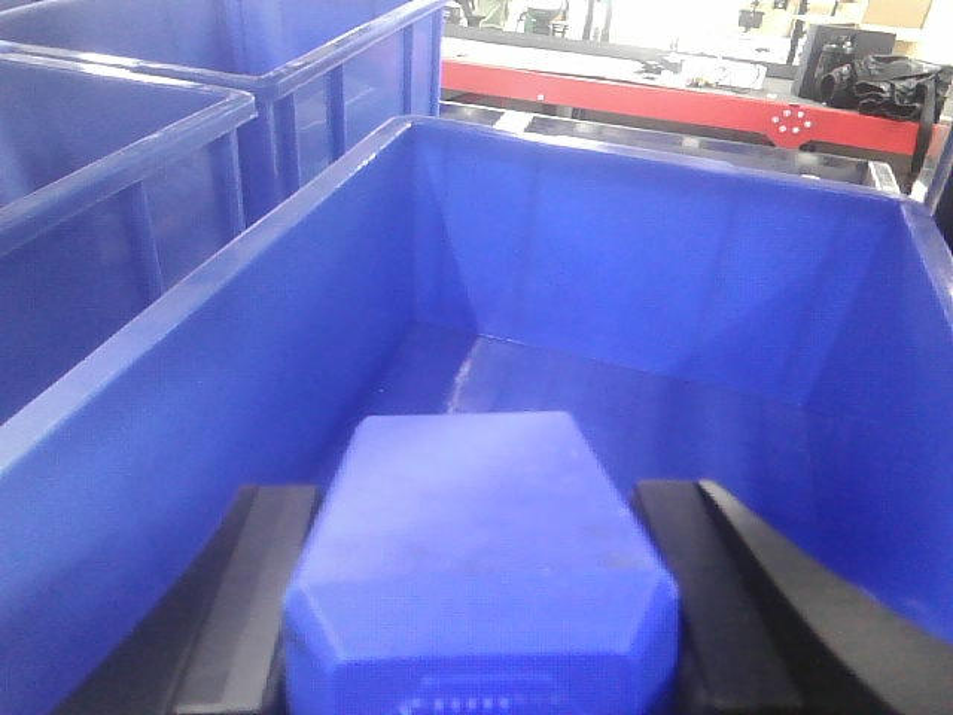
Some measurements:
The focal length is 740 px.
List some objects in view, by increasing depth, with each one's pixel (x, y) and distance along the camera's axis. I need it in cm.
- blue plastic bin: [115, 185], 43.7 cm
- blue plastic bin: [786, 343], 52.9 cm
- blue plastic bin: [322, 75], 68.0 cm

